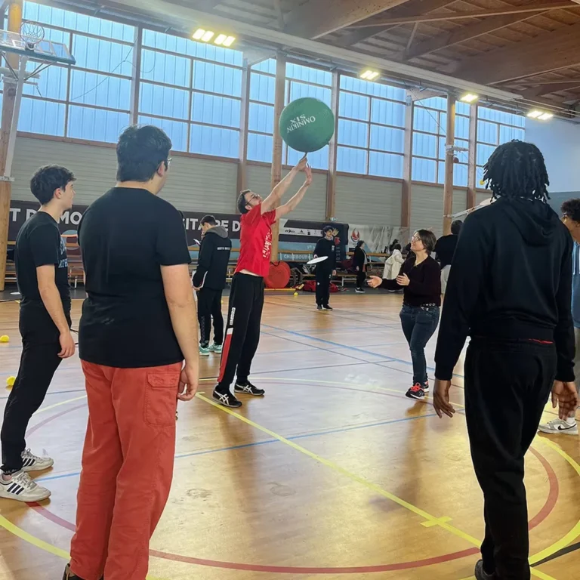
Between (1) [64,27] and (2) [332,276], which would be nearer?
(1) [64,27]

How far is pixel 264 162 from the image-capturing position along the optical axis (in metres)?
18.8

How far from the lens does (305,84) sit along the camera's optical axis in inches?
757

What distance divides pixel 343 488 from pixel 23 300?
182cm

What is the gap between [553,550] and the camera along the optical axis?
2.45 metres

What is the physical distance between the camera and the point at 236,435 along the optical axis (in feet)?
12.5

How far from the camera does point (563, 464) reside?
351cm

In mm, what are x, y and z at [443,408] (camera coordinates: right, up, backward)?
(536, -412, -2092)

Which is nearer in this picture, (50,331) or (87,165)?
(50,331)

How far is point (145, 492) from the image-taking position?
1895 mm

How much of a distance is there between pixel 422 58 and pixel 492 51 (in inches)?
76.6

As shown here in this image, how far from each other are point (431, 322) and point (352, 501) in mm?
2285

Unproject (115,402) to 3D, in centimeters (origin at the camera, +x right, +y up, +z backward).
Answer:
(-55, -36, -191)

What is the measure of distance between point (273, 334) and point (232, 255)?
397 inches

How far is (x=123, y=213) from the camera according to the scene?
1883 mm

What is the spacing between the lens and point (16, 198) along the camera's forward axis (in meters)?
15.0

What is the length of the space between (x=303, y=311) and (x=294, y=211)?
8408mm

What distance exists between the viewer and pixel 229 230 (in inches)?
690

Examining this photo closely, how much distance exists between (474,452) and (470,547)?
69 centimetres

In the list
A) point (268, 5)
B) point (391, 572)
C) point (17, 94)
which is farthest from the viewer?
point (268, 5)

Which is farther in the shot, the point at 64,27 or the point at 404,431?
the point at 64,27

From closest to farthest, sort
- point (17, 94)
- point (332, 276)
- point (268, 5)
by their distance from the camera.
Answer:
point (17, 94) < point (268, 5) < point (332, 276)

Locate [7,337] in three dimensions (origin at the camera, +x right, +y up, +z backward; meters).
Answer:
(-3.32, -0.56, -7.06)
